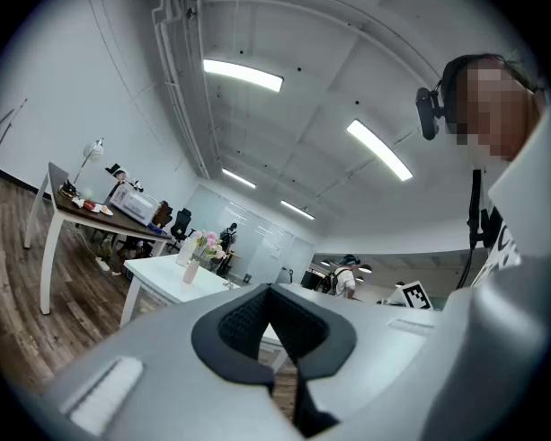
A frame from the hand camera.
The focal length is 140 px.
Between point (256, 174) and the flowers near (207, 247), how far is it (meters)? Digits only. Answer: 4.62
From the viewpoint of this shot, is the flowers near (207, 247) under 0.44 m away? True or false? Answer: false
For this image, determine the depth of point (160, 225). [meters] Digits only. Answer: 2.01
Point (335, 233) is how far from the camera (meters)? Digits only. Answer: 4.83
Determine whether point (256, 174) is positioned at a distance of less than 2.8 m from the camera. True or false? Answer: false
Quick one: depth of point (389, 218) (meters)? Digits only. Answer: 2.95
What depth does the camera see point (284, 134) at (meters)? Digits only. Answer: 3.03
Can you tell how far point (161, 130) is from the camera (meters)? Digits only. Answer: 2.18
